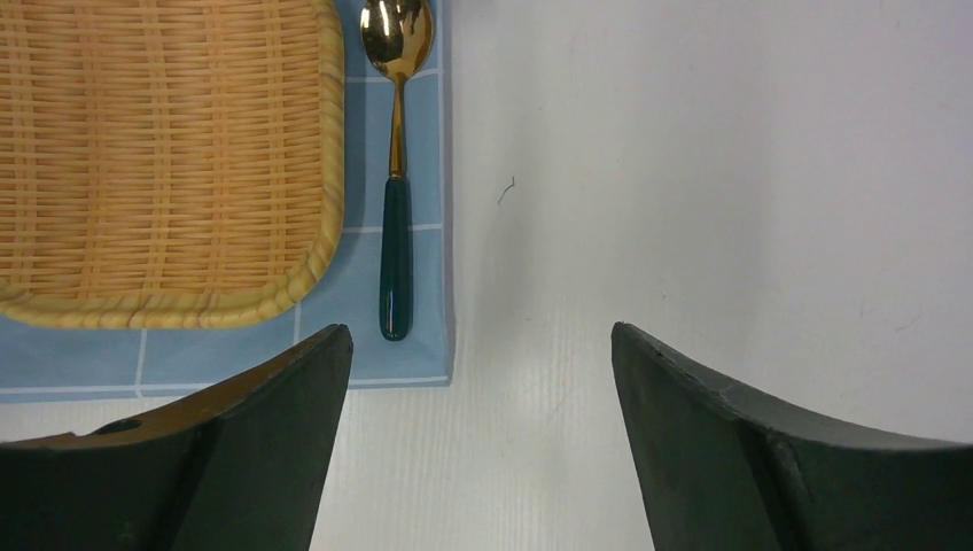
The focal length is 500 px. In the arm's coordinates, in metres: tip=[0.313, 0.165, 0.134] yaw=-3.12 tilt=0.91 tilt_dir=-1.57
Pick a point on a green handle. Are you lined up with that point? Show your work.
Green handle: pixel (396, 230)
Going straight down, the gripper lands at: (475, 312)
Error right in the picture ~ -0.042 m
Error up in the picture ~ 0.044 m
Picture right, in the arm's axes = (cos(yaw), sin(yaw)) = (cos(-3.12), sin(-3.12)) = (-1.000, -0.022)
Picture up, in the arm's axes = (-sin(yaw), cos(yaw)) = (0.022, -1.000)
Move = error right * picture right + error up * picture up = -0.042 * (-1.000, -0.022) + 0.044 * (0.022, -1.000) = (0.043, -0.043) m
New position = tip + move = (0.313, 0.165) + (0.043, -0.043) = (0.356, 0.122) m
Length of the move = sqrt(0.043**2 + (-0.043)**2) = 0.061 m
Lined up (within 0.02 m)? 0.061 >= 0.02, so no
